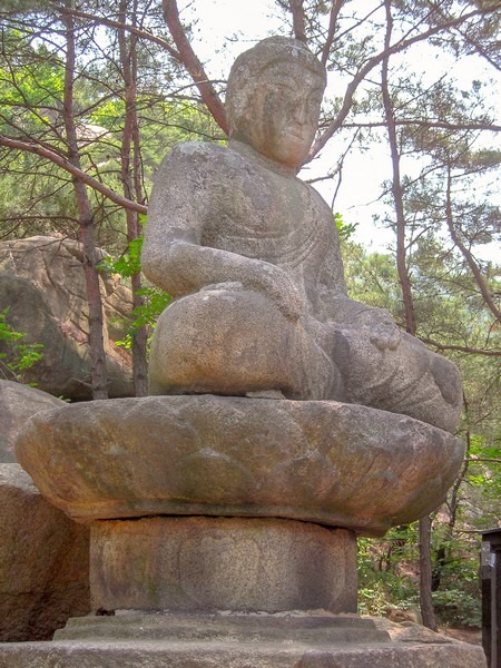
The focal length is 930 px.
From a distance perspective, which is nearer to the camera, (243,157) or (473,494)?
(243,157)

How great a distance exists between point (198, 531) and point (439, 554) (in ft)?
33.7

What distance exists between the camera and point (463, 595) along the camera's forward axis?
37.7 feet

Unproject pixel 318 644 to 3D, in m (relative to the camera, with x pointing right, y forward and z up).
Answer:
(0.20, 2.71, -0.91)

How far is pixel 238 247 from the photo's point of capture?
3617 mm

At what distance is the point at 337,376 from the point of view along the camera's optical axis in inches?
132

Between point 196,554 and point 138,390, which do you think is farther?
point 138,390

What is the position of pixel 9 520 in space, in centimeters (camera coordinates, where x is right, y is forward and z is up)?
(-89, 343, -69)

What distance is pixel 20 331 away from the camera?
39.7 ft

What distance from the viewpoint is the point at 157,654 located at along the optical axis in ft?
7.91

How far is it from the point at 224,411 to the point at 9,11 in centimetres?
611

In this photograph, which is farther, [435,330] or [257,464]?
[435,330]

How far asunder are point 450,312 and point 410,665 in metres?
8.43

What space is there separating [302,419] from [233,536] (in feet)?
1.56

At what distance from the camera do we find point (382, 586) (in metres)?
11.1

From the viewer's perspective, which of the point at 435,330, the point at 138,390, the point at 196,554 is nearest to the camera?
the point at 196,554

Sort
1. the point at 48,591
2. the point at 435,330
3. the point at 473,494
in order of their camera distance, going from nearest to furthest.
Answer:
1. the point at 48,591
2. the point at 435,330
3. the point at 473,494

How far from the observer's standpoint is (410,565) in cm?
1458

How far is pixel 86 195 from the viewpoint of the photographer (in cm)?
912

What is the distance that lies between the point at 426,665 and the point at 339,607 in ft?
1.65

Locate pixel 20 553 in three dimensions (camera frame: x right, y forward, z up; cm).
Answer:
(-86, 349, -83)

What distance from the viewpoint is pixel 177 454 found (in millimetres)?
2725

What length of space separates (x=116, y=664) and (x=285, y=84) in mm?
2454
